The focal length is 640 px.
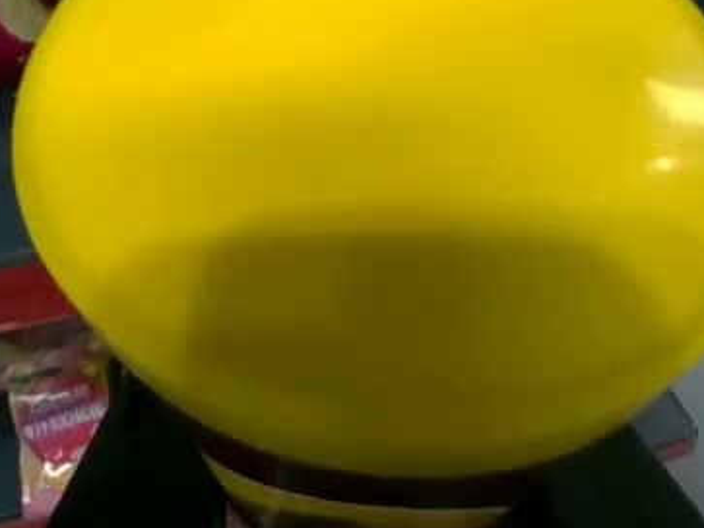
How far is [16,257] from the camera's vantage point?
1.217 ft

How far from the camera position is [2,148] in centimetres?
43.7

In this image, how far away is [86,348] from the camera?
75.9cm

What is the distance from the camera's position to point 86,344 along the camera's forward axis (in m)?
0.766

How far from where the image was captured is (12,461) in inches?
27.64

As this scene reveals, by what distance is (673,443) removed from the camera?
122.9 centimetres
